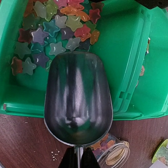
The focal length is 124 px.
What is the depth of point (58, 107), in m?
0.095
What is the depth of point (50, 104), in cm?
9.7
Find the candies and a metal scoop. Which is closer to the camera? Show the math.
Candies: pixel (57, 32), depth ≈ 15.0 cm
Metal scoop: pixel (77, 98), depth ≈ 9.7 cm
Comparison: 9.7 < 15.0
Closer to the camera: metal scoop
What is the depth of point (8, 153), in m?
0.175
